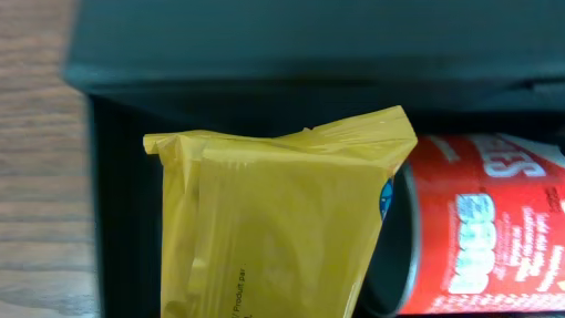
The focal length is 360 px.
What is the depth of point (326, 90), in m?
0.096
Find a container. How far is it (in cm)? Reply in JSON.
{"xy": [483, 252], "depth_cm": 10.6}
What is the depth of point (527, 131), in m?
0.131
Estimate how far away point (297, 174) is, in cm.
6.7
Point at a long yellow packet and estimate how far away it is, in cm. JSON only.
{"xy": [274, 209], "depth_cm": 6.8}
